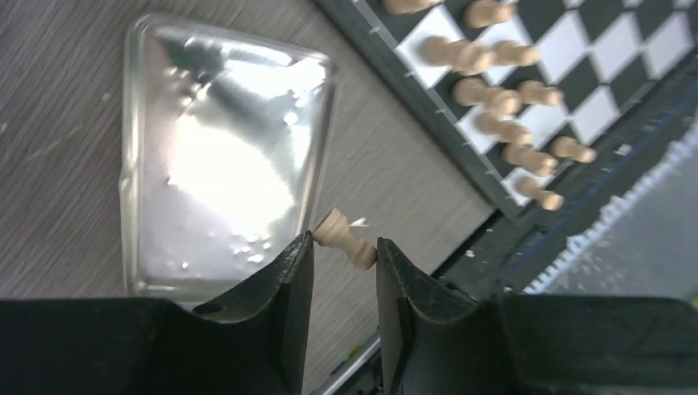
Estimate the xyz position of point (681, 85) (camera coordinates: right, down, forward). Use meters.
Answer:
(0.305, -0.104, 0.323)

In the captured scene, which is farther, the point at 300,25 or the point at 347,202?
the point at 347,202

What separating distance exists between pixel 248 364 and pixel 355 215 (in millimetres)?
234

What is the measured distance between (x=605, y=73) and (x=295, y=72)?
0.236 meters

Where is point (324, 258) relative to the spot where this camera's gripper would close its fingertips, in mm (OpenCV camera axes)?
(-17, 32, 149)

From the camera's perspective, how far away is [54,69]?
0.633 ft

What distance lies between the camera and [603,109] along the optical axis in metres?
0.286

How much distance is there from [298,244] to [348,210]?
158mm

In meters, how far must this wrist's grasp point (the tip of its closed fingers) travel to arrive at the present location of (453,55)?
0.123

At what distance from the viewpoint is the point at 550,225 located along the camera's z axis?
354mm

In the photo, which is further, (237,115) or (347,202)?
(347,202)

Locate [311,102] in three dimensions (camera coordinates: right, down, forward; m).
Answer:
(-0.025, -0.064, 0.239)

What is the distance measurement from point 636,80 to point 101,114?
0.387m

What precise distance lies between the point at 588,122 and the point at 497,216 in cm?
10.7

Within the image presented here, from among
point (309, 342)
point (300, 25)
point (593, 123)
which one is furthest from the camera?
point (309, 342)

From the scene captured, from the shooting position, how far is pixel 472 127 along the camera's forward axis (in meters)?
0.258

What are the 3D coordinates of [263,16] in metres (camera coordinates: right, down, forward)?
(-0.051, -0.108, 0.210)

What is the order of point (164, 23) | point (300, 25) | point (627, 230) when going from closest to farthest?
point (164, 23) → point (300, 25) → point (627, 230)

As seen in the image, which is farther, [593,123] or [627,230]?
[627,230]

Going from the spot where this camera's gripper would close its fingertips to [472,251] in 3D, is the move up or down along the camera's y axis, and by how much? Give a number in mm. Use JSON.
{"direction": "down", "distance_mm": 33}

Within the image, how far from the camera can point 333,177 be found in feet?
0.879

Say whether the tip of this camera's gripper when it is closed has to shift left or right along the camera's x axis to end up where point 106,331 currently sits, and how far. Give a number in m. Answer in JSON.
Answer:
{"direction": "left", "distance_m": 0.019}

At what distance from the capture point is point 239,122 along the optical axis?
23.1 cm

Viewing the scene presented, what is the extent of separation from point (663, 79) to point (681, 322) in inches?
14.22

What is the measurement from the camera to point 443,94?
24.1 centimetres

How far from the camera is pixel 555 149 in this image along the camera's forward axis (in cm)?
28.4

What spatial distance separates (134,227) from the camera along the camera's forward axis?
0.241m
